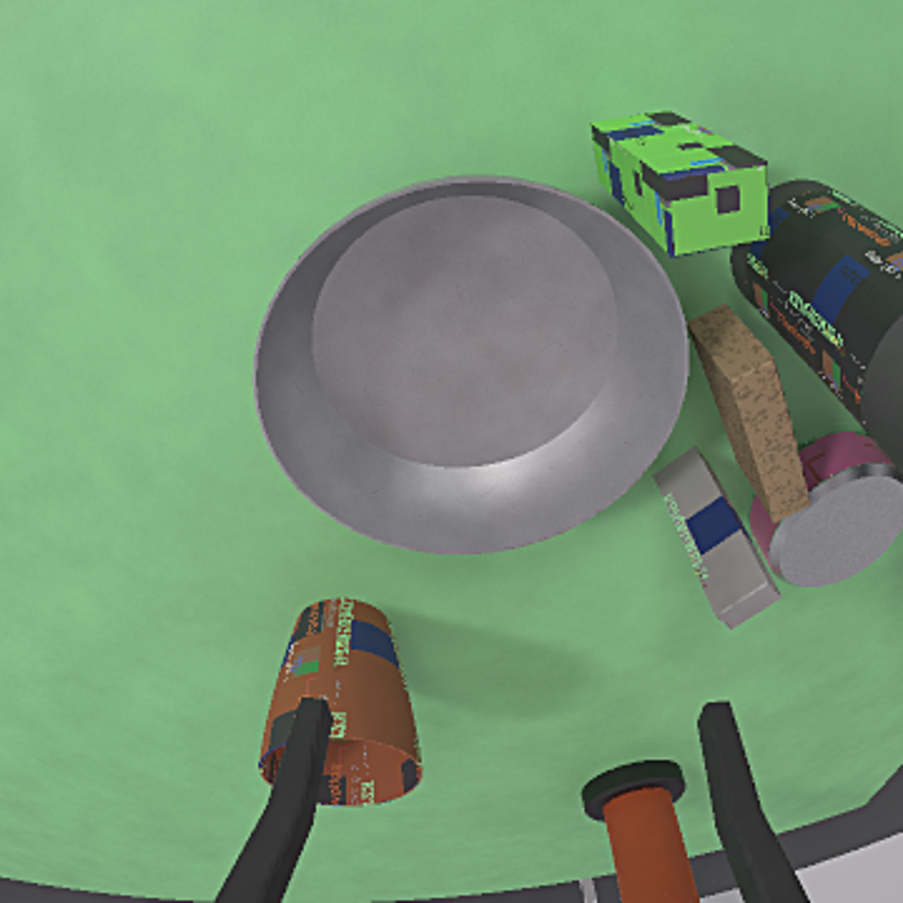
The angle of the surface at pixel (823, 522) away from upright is 90°.
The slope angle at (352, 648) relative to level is 81°.
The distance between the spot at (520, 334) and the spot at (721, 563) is 12 cm.
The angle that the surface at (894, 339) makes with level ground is 90°.
